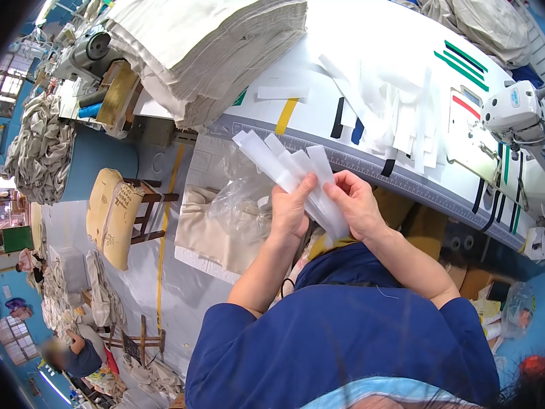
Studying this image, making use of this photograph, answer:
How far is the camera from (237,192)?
490mm

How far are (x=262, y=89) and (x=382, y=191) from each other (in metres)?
0.37

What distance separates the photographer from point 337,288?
0.960 ft

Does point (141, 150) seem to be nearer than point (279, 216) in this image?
No

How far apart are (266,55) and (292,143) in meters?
0.17

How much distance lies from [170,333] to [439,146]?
70.91 inches

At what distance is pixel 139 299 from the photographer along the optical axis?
50.20 inches

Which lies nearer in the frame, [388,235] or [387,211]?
[388,235]

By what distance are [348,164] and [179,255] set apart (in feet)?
2.50

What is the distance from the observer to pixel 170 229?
120.7 cm

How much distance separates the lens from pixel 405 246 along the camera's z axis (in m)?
0.28

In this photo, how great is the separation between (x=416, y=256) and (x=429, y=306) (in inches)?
3.52

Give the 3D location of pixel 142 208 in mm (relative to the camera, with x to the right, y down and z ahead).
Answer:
(-834, 24, 1160)

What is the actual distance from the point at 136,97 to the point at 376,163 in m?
0.61

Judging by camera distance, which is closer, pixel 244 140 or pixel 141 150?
pixel 244 140

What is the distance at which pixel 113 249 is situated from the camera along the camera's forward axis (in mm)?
747

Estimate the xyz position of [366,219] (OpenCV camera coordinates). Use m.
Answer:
(0.138, 0.021, 0.286)

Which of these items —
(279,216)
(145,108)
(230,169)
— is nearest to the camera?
(279,216)

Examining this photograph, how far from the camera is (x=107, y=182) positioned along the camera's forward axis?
720mm

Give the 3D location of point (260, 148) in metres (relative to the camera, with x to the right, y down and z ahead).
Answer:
(-0.017, -0.079, 0.291)

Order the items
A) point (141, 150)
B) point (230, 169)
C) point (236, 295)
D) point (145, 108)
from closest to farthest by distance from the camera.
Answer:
point (236, 295), point (145, 108), point (230, 169), point (141, 150)

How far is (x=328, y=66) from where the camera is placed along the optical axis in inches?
12.90

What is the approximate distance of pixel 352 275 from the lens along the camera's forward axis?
0.36 m
